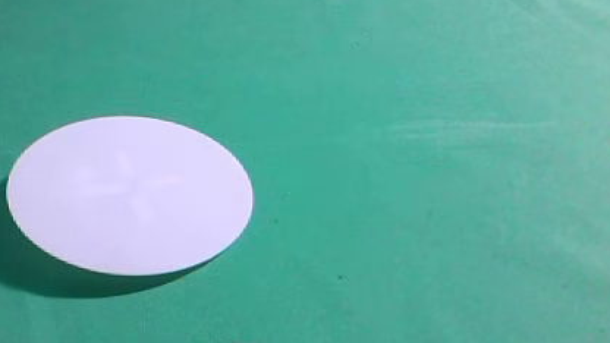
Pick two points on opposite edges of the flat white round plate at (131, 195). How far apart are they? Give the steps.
Real span ≈ 11.6 cm
Opposite edges: (6, 195), (254, 195)
Span in pixels = 254 - 6 = 248 px
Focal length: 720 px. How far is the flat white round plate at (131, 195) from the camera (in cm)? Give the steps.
Distance from the camera = focal length * real span / span in pixels = 720 * 11.6 / 248 = 33.7 cm
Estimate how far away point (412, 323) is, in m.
0.28
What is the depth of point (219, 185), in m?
0.35
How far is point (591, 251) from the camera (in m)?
0.31
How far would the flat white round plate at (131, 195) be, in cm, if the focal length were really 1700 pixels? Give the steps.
Distance from the camera = focal length * real span / span in pixels = 1700 * 11.6 / 248 = 79.5 cm
